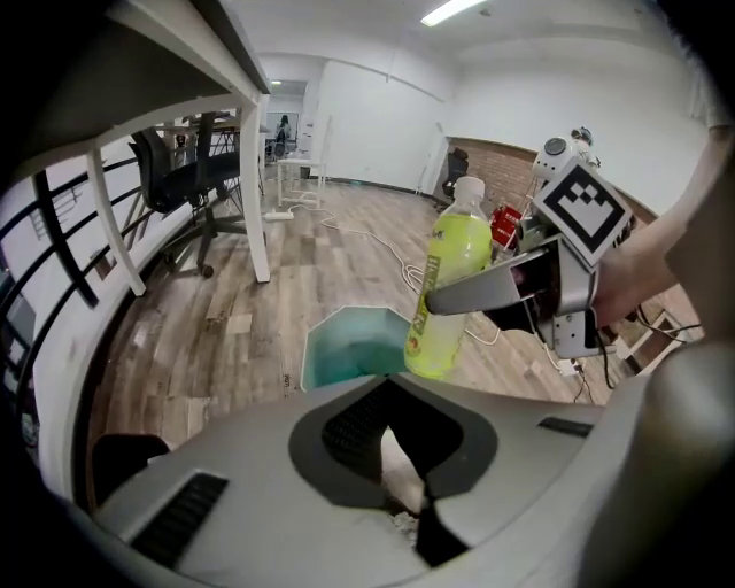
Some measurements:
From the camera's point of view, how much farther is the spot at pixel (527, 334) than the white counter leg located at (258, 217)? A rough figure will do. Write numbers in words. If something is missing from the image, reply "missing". twenty-nine centimetres
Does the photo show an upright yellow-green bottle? yes
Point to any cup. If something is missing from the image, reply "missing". missing
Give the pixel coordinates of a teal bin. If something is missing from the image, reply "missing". (345, 345)
